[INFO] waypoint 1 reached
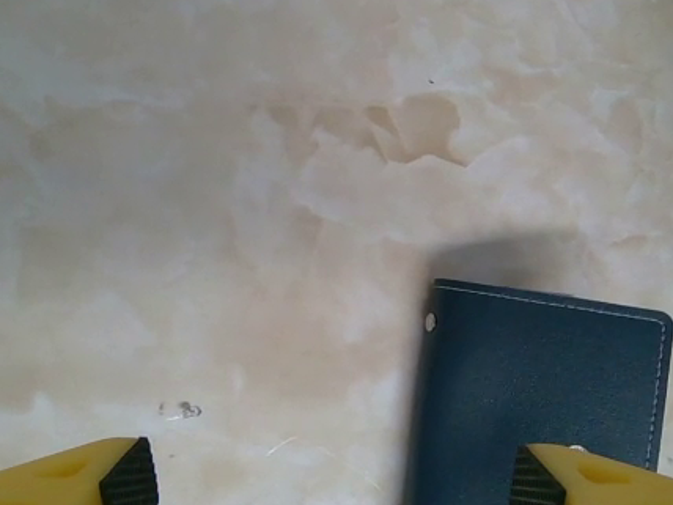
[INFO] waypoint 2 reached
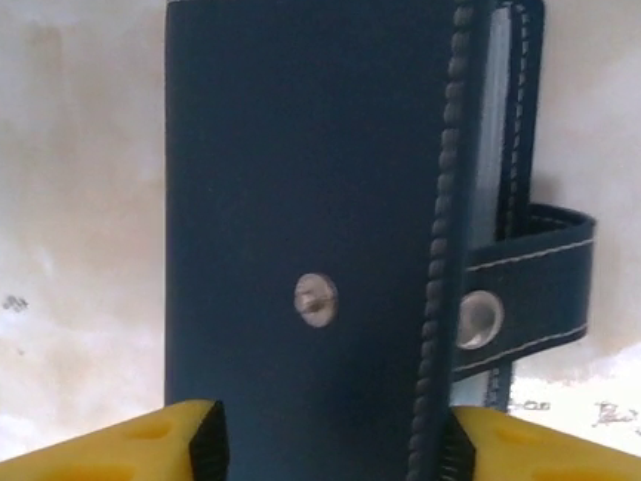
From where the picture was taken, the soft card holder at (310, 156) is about 9.3 cm away.
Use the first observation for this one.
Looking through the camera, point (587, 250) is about 26.2 cm away.
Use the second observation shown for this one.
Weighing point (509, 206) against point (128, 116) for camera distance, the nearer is point (509, 206).
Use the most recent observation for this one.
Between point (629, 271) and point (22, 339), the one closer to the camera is point (629, 271).
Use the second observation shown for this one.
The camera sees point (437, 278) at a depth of 8.0 cm.
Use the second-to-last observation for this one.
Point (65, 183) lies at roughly 18.4 cm from the camera.
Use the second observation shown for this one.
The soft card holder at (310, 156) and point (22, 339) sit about 12.0 cm from each other.
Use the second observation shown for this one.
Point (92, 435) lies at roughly 7.9 cm from the camera.
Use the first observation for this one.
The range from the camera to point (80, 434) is 18.2 cm.
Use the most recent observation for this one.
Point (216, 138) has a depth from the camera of 11.0 cm.
